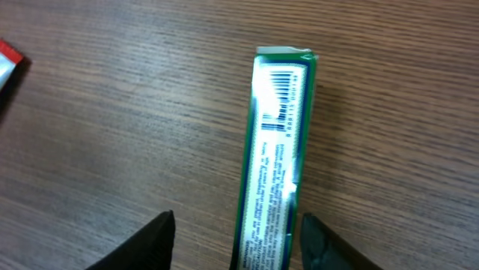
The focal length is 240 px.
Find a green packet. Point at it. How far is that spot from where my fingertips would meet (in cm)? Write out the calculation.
Where the fingertips would meet: at (236, 223), depth ≈ 9.5 cm
Green packet: at (285, 64), depth ≈ 9.0 cm
Forward = object depth - fingertip depth = 9.0 - 9.5 = -0.5 cm
Right of the fingertips ≈ 1.8 cm
Down from the fingertips ≈ -6.1 cm
Total distance = √(forward² + right² + down²) = √((-0.5)² + 1.8² + (-6.1)²) = 6.4 cm
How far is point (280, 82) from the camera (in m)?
0.090
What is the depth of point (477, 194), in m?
0.108
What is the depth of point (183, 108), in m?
0.140
